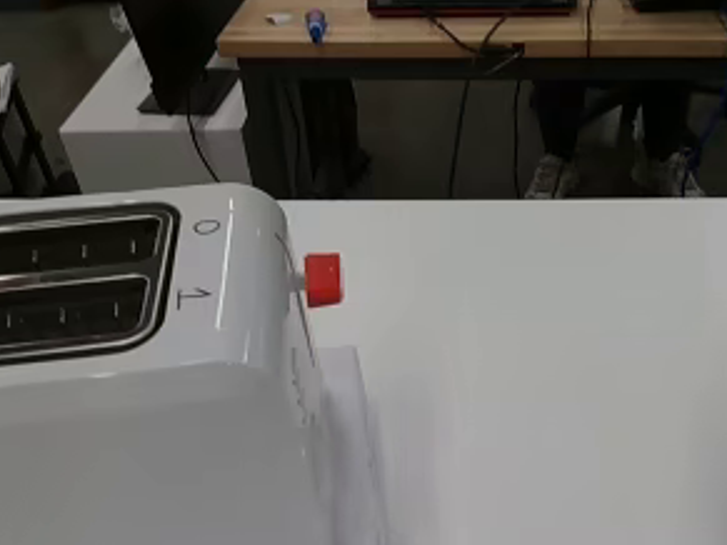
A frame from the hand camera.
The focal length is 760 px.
### Depth of pixel [565, 53] from the viewer (centimeters)? No need to be exact.
118

### Pick the nearer of pixel [443, 423] and pixel [153, 463].
pixel [153, 463]

### Please tell me the depth of pixel [640, 238] as seen from the camera. Use centimeters. No need to be exact.
70

### Give me the depth of pixel [705, 36]. Use centimeters. No need to be exact.
114

### What's the depth to pixel [268, 533] (centimeters)? No need to be exact.
38

### What's the range from the camera to pixel [141, 471] (centimeters)? No need to be exact.
34

### Let me check the distance from pixel [705, 36] to pixel [268, 533]. Use centimeters. No need to be exact.
106

